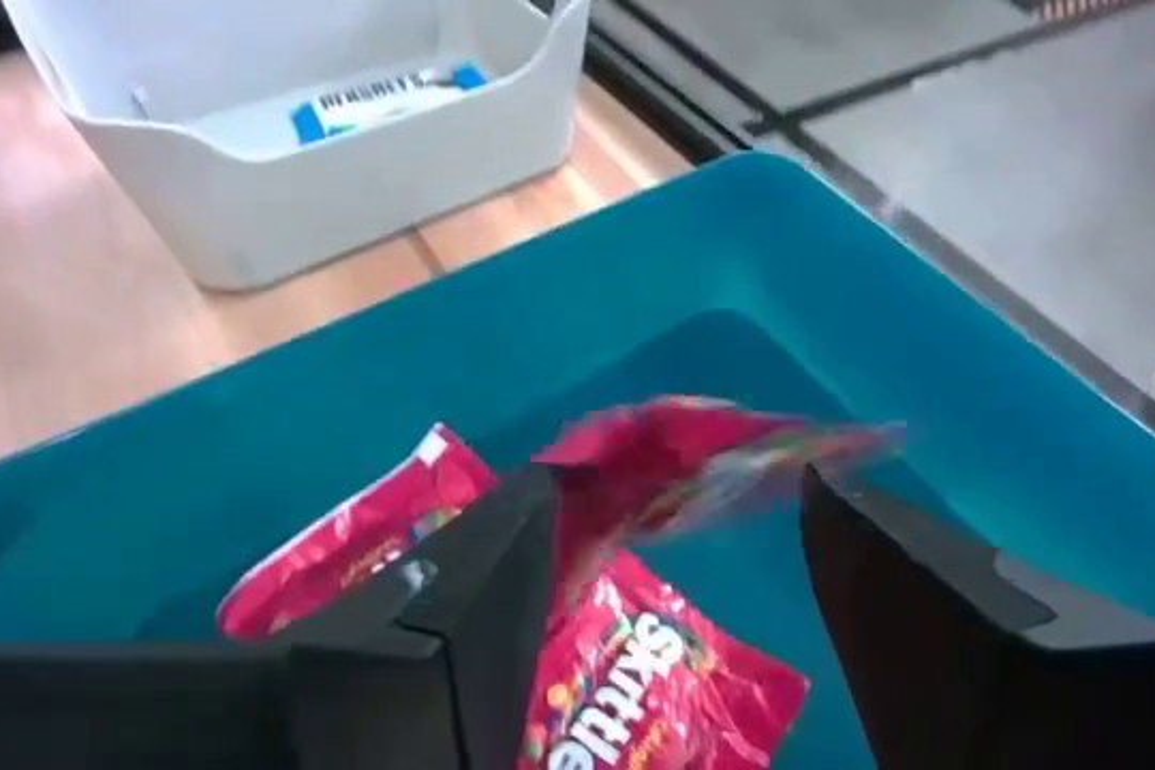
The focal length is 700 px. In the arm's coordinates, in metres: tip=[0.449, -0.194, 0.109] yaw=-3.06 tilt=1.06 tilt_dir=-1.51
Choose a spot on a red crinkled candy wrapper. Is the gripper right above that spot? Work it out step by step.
Red crinkled candy wrapper: at (659, 696)
Where the gripper would land: (657, 688)
Gap right in the image ≈ 0.001 m
Gap up in the image ≈ -0.002 m
Image right, in the arm's axes = (cos(yaw), sin(yaw)) = (cos(-3.06), sin(-3.06)) = (-0.997, -0.082)
Image up, in the arm's axes = (-sin(yaw), cos(yaw)) = (0.082, -0.997)
Move = gap right × image right + gap up × image up = 0.001 × (-0.997, -0.082) + (-0.002) × (0.082, -0.997) = (-0.001, 0.002) m
Goal = tip + move = (0.449, -0.194) + (-0.001, 0.002) = (0.448, -0.192) m
Length of the move = √((-0.001)² + 0.002²) = 0.002 m
Lined up (within 0.02 m)? 0.002 < 0.02, so yes
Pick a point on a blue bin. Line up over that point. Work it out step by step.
Blue bin: at (730, 289)
Where the gripper would land: (657, 688)
Gap right in the image ≈ 0.031 m
Gap up in the image ≈ 0.149 m
Image right, in the arm's axes = (cos(yaw), sin(yaw)) = (cos(-3.06), sin(-3.06)) = (-0.997, -0.082)
Image up, in the arm's axes = (-sin(yaw), cos(yaw)) = (0.082, -0.997)
Move = gap right × image right + gap up × image up = 0.031 × (-0.997, -0.082) + 0.149 × (0.082, -0.997) = (-0.019, -0.151) m
Goal = tip + move = (0.449, -0.194) + (-0.019, -0.151) = (0.430, -0.345) m
Length of the move = √((-0.019)² + (-0.151)²) = 0.152 m
Lined up to begin with (within 0.02 m)? 0.152 ≥ 0.02, so no
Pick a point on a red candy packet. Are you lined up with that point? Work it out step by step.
Red candy packet: at (411, 501)
Where the gripper would land: (657, 688)
Gap right in the image ≈ -0.075 m
Gap up in the image ≈ 0.053 m
Image right, in the arm's axes = (cos(yaw), sin(yaw)) = (cos(-3.06), sin(-3.06)) = (-0.997, -0.082)
Image up, in the arm's axes = (-sin(yaw), cos(yaw)) = (0.082, -0.997)
Move = gap right × image right + gap up × image up = -0.075 × (-0.997, -0.082) + 0.053 × (0.082, -0.997) = (0.079, -0.047) m
Goal = tip + move = (0.449, -0.194) + (0.079, -0.047) = (0.528, -0.241) m
Length of the move = √(0.079² + (-0.047)²) = 0.092 m
Lined up (within 0.02 m)? 0.092 ≥ 0.02, so no
